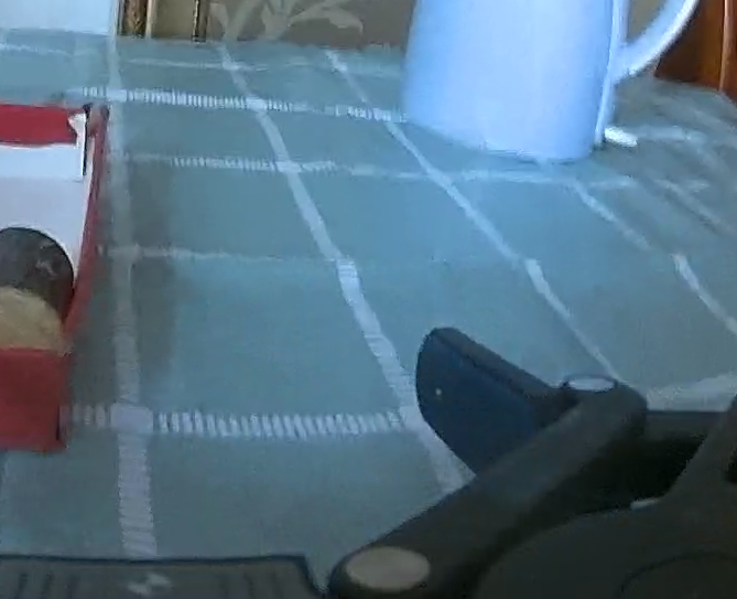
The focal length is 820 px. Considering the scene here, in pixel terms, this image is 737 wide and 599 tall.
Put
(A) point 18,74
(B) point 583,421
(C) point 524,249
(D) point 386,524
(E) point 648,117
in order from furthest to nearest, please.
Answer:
(E) point 648,117 > (A) point 18,74 > (C) point 524,249 > (D) point 386,524 > (B) point 583,421

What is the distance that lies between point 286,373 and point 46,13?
641mm

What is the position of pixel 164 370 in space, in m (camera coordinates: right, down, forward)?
(-0.064, 0.023, 0.258)

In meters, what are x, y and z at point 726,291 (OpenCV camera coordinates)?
(0.183, 0.004, 0.391)

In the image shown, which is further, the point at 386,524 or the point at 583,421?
the point at 386,524

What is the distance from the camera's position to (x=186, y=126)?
46.3cm

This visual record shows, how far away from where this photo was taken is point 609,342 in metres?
0.329

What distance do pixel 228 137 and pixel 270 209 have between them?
9.4 centimetres

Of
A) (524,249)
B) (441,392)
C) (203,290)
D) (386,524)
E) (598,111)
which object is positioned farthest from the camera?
(598,111)

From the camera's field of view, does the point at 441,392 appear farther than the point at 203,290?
No

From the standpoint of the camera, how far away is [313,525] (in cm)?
21.3

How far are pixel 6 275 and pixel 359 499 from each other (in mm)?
119

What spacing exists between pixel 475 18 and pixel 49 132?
0.291 m

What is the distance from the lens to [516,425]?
0.111 m

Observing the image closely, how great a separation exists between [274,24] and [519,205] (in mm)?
402

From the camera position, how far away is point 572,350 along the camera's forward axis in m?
0.319

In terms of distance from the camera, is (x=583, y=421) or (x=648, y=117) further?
(x=648, y=117)

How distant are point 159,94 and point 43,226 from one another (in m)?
0.227

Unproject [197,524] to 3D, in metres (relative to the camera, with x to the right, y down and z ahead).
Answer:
(-0.041, 0.059, 0.204)

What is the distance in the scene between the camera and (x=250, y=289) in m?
0.315

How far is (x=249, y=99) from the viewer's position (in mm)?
530

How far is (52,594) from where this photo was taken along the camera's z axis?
0.183ft

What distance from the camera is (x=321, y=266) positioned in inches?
13.60
